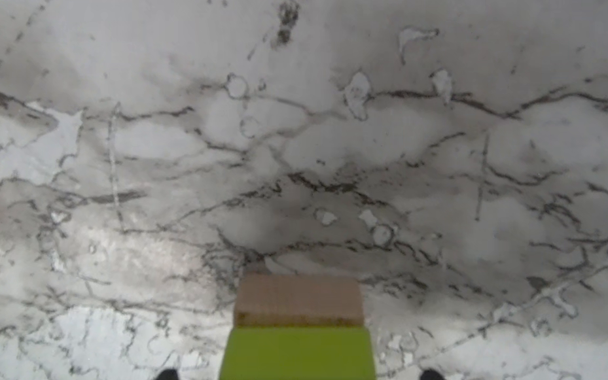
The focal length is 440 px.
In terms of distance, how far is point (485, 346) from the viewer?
118 millimetres

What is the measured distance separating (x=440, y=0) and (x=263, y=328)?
75 mm

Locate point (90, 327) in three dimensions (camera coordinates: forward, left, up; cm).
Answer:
(11.9, 5.6, -3.3)

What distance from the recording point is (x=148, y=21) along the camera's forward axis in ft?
0.302

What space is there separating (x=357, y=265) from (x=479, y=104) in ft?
0.151

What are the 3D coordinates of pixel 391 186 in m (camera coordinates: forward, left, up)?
(0.104, -0.020, 0.001)

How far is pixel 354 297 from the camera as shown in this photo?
10.5 cm

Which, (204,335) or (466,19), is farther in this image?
(204,335)

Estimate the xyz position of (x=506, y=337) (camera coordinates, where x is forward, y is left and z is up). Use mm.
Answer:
(117, -52, -35)

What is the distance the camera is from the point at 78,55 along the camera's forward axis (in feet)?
0.312

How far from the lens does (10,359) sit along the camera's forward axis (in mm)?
124

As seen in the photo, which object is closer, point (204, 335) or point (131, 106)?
point (131, 106)

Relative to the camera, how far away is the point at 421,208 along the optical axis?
105mm

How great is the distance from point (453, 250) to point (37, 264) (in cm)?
10.4

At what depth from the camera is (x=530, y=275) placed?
0.110 metres

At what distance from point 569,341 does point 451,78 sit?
72 mm

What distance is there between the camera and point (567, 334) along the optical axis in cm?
11.6

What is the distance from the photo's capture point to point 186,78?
0.316 feet

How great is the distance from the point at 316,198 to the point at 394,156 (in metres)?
0.021

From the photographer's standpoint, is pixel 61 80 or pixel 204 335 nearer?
pixel 61 80

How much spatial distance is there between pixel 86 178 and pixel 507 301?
0.107m
